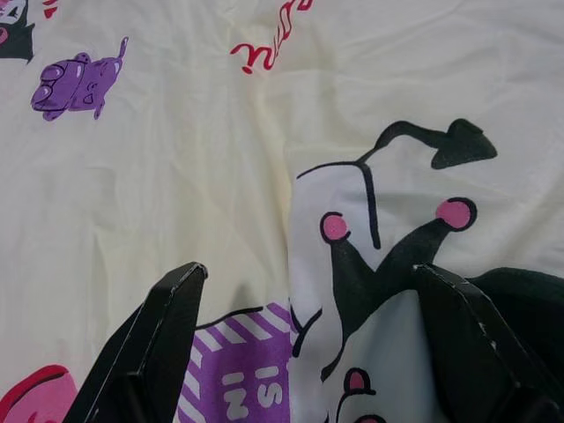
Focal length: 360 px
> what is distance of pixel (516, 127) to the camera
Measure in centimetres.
12.2 centimetres
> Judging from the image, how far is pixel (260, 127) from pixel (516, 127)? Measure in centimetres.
11.3 centimetres
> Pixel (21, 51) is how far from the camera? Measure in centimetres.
37.4 centimetres
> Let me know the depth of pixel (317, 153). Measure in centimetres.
14.4 centimetres
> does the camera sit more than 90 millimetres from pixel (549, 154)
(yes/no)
Yes
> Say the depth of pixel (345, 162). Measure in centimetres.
13.4 centimetres
